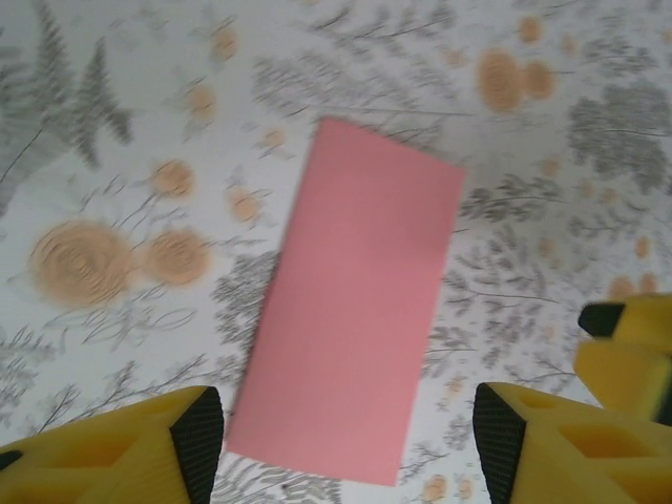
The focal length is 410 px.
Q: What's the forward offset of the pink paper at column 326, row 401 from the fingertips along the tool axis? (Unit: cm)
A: 10.8cm
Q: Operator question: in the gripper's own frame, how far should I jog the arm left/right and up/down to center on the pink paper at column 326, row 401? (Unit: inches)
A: left by 0.4in and down by 4.4in
